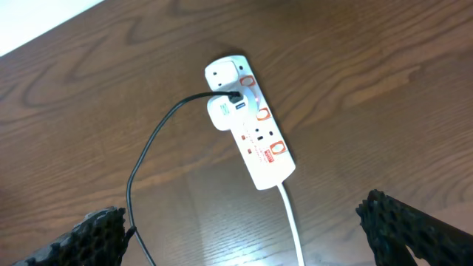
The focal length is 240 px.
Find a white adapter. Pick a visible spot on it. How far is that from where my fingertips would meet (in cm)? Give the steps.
Where the fingertips would meet: pixel (233, 219), depth: about 9.5 cm
White adapter: pixel (240, 114), depth: about 32.9 cm
Ahead = object depth - fingertip depth = 32.9 - 9.5 = 23.4 cm
Right of the fingertips: about 0.9 cm
Down from the fingertips: about -5.8 cm
Straight-line distance = sqrt(ahead^2 + right^2 + down^2) = sqrt(23.4^2 + 0.9^2 + (-5.8)^2) = 24.1 cm
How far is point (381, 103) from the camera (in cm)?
35.1
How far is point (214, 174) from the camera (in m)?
0.39
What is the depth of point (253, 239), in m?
0.37
